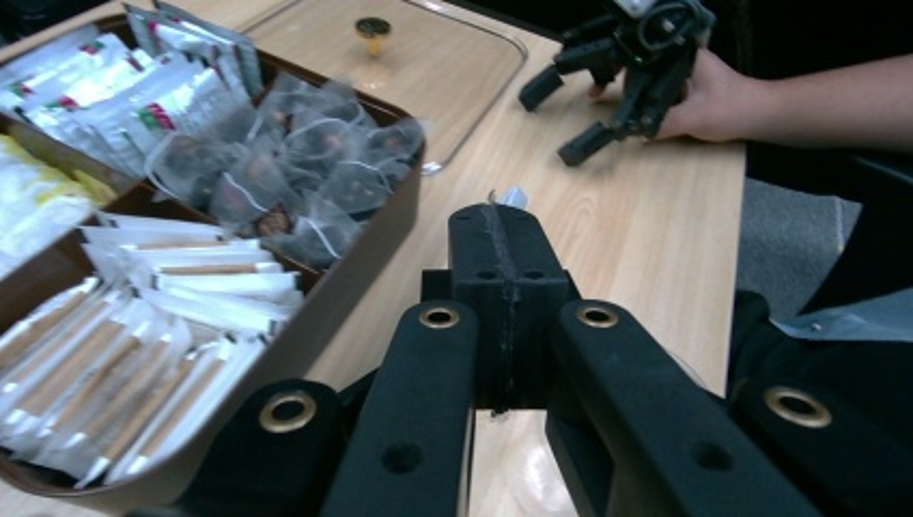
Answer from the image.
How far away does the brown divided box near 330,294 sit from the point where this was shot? Roughly 231 mm from the viewpoint.
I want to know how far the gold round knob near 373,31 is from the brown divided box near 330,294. Roughly 284 mm in a straight line.
